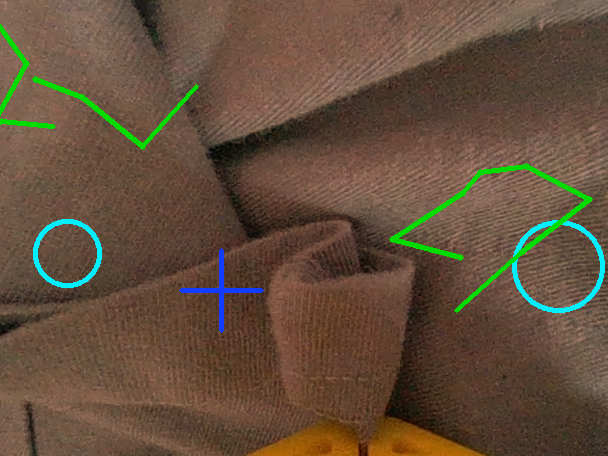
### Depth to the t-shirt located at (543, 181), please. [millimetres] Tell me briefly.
74 mm from the camera.

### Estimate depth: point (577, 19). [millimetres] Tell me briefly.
I'd say 73 mm.

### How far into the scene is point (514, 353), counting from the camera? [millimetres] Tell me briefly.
I'd say 82 mm.

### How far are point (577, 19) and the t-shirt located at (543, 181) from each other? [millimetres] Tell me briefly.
Estimated: 23 mm.

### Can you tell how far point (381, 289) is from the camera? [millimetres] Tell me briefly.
Around 75 mm.

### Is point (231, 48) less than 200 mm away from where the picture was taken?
yes

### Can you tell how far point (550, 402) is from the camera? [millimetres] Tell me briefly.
Point (550, 402) sits about 82 mm away.

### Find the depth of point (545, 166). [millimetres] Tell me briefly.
Point (545, 166) sits about 74 mm away.

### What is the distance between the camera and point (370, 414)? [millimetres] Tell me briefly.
Approximately 81 mm.

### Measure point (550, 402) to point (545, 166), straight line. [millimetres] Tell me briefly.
I get 37 mm.

